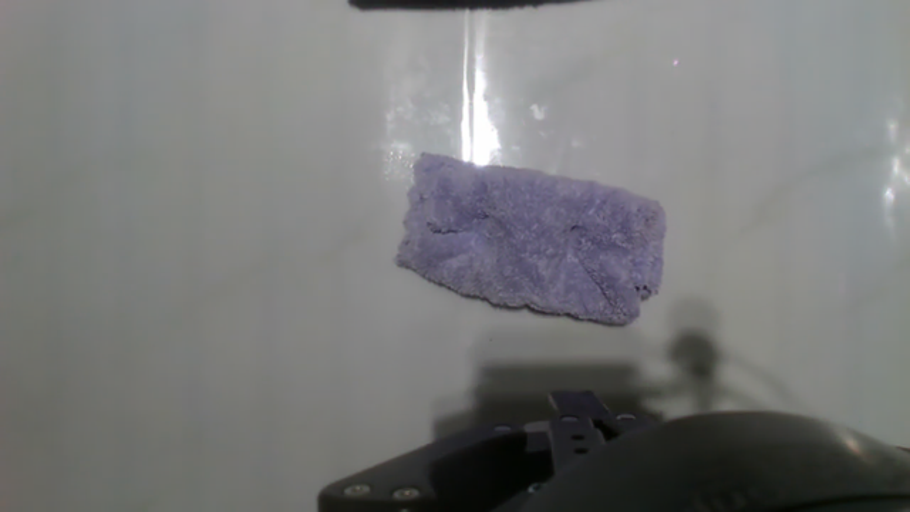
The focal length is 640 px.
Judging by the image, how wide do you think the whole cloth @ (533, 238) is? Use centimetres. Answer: 7.9 cm
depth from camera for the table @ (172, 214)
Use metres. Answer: 0.405 m
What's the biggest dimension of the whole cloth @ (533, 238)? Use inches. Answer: 6.1 in
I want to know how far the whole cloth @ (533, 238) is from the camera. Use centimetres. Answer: 35.5 cm
